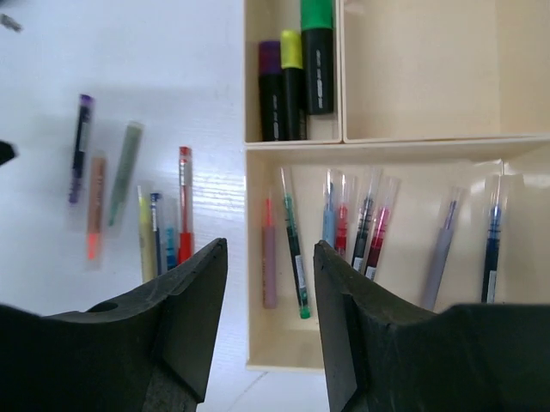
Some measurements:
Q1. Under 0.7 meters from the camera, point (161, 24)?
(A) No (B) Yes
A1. B

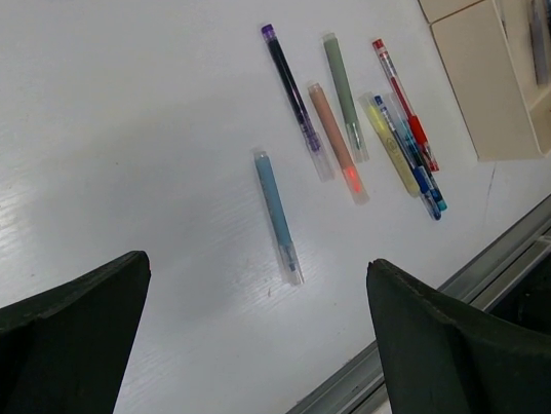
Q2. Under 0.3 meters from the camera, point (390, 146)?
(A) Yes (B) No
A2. B

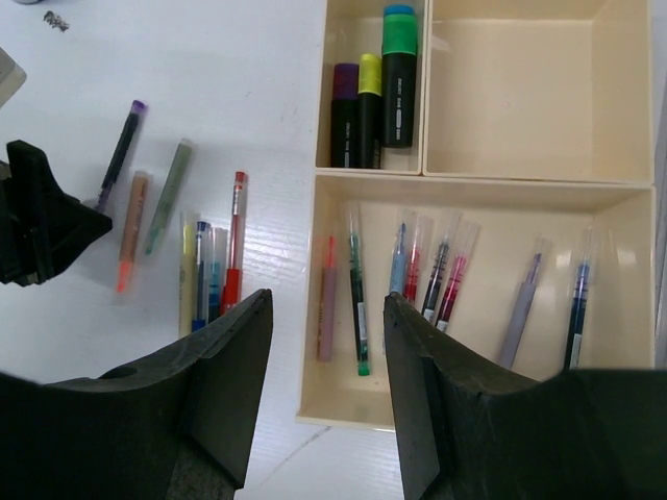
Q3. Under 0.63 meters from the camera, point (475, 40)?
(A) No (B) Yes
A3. B

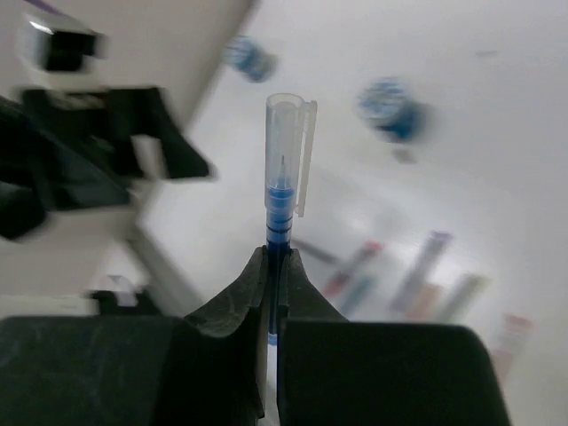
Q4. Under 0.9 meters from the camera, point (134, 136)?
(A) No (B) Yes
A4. B

